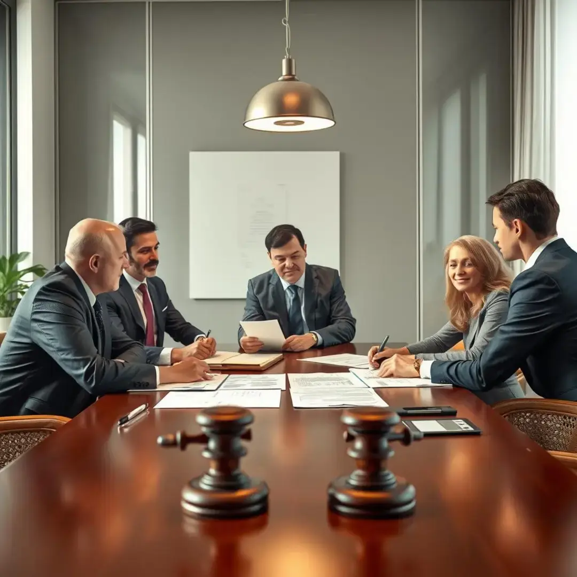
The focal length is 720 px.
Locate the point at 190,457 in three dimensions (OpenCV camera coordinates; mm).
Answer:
(-206, 356, 1513)

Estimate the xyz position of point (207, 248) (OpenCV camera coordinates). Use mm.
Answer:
(-648, -323, 5738)

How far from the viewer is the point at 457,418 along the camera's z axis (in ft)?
6.12

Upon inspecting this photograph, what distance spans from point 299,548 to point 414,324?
16.0 feet

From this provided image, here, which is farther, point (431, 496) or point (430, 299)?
point (430, 299)

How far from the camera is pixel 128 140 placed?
5777 mm

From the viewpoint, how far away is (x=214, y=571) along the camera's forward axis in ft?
3.05

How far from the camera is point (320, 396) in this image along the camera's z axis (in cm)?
222

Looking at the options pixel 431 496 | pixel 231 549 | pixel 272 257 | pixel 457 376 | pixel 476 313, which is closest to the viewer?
pixel 231 549

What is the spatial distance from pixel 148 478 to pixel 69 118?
500 cm

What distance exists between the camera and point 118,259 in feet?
8.96

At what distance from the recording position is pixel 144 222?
402 centimetres

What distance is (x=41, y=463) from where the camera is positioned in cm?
147

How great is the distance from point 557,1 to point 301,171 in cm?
217

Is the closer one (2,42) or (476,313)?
(476,313)

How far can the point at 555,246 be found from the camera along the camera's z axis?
8.57 ft

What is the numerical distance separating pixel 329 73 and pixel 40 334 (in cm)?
391

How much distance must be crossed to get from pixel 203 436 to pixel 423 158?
16.1 ft

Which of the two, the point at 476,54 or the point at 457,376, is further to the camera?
the point at 476,54

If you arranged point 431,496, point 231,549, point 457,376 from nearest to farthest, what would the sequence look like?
point 231,549 → point 431,496 → point 457,376

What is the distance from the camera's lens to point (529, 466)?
4.66 ft

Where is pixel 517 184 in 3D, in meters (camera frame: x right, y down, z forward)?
(0.86, -0.39, 2.70)

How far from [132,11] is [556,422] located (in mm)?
4815
